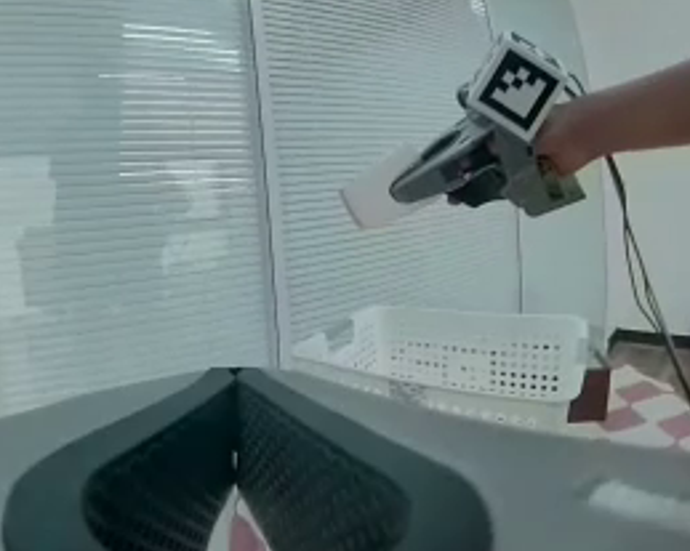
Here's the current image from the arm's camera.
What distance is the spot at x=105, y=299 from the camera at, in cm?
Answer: Around 73 cm.
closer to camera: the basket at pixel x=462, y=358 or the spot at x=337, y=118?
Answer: Closer: the basket at pixel x=462, y=358
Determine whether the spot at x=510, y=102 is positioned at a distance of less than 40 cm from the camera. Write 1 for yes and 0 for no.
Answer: 1
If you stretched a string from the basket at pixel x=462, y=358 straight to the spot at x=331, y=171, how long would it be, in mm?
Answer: That's roughly 573 mm.
